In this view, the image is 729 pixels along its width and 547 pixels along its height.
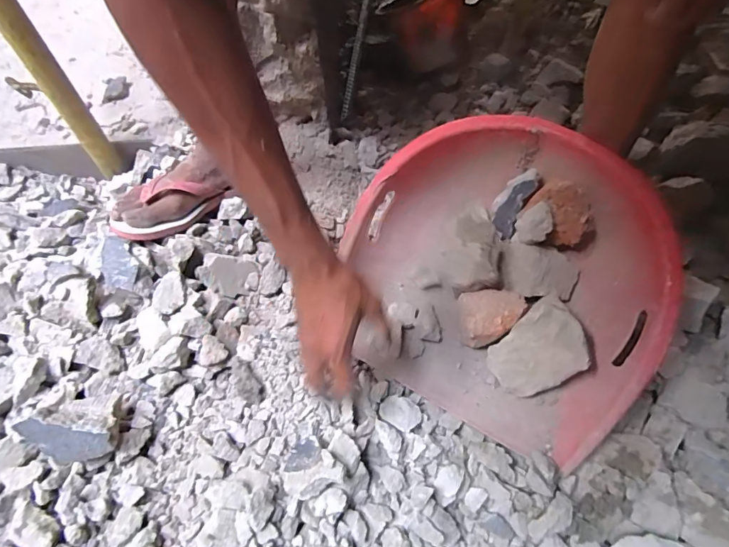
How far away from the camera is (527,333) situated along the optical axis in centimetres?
59.8

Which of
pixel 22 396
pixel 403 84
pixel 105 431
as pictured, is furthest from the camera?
pixel 403 84

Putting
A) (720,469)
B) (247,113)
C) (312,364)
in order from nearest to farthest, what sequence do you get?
(247,113) → (312,364) → (720,469)

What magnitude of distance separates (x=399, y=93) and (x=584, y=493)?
3.152 feet

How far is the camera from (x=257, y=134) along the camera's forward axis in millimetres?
339

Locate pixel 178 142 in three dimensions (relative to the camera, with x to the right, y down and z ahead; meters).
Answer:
(-0.318, -0.222, 0.757)

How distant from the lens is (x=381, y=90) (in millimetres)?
1130

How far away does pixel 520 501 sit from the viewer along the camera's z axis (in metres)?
0.53

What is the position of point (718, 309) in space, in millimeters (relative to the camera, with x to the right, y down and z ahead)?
(597, 62, 748)

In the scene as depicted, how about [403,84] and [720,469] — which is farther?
[403,84]

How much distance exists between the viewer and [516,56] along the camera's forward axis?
1188 mm

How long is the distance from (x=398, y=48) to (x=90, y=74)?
0.72 metres

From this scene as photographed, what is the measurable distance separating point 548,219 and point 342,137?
43.2cm

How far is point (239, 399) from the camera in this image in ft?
1.84

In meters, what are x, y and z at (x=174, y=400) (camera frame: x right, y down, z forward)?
(-0.246, 0.164, 0.557)

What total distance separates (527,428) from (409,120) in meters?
0.76

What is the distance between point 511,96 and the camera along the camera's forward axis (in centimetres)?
109.6

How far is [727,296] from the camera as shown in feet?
2.48

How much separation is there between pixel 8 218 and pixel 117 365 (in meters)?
0.36

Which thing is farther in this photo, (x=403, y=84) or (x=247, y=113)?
(x=403, y=84)

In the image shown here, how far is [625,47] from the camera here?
21.26 inches

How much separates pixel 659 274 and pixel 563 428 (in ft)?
0.78

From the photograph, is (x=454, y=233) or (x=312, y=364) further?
(x=454, y=233)
